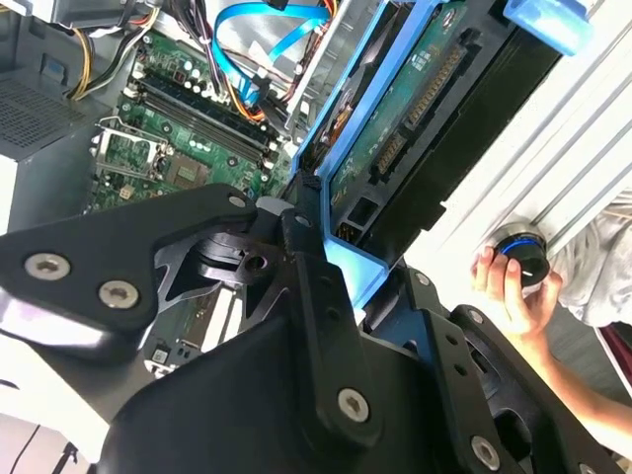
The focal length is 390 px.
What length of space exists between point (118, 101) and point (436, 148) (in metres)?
0.391

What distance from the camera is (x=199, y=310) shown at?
1.503 ft

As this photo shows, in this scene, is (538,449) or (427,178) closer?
(538,449)

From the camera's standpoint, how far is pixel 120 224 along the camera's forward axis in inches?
3.14

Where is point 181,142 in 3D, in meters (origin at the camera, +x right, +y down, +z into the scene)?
(-0.140, -0.098, 0.412)

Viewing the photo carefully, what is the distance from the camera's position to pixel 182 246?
9.0 centimetres

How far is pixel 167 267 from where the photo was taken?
0.090m

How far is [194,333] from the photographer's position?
435 mm

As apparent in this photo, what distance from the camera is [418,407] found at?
0.077 meters

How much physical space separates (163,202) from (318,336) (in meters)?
0.049

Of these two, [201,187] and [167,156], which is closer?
[201,187]

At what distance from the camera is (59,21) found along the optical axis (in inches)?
9.25

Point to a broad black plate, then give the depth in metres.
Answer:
(147, 268), 0.073 metres

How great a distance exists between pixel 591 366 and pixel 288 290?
7.467 feet

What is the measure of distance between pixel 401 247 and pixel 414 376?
1.94 inches

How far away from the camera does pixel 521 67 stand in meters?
0.095

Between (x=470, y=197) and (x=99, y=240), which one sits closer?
(x=99, y=240)

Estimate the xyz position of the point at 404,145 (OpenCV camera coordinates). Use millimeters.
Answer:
(26, -26, 113)
